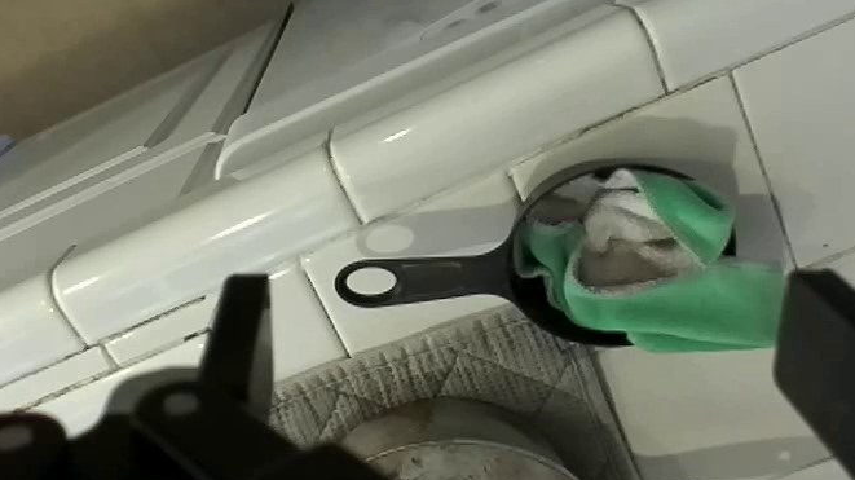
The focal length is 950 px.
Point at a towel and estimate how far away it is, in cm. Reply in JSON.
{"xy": [625, 234], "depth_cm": 45.6}
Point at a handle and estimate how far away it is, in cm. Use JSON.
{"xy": [430, 277], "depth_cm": 46.8}
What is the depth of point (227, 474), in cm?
9.9
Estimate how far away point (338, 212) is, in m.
0.460
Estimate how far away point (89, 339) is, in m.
0.484
